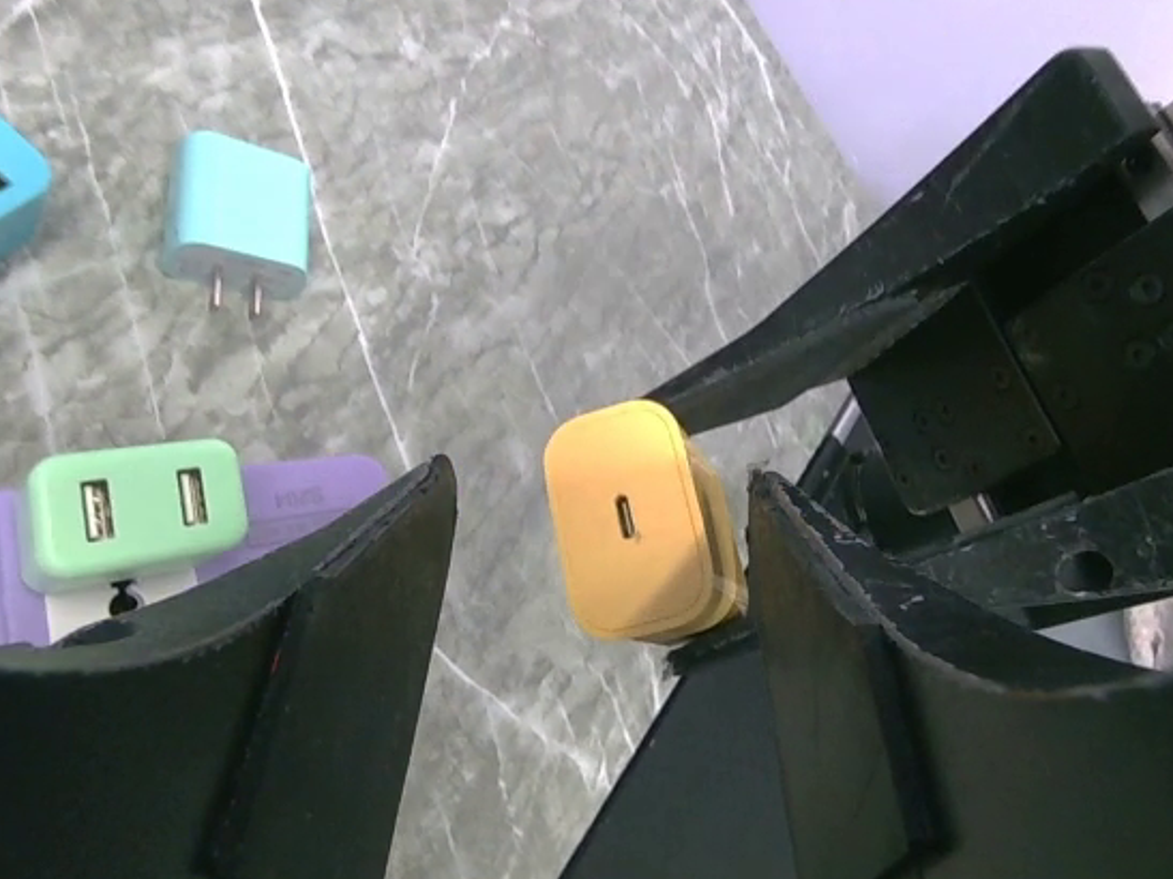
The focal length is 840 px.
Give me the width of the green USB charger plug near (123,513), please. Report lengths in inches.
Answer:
Something like 1.1 in.
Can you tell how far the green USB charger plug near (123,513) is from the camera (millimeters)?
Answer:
Looks like 173 mm.
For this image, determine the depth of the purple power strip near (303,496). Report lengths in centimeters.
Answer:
The depth is 24.8 cm.
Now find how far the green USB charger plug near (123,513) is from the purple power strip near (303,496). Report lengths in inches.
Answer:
approx 3.0 in
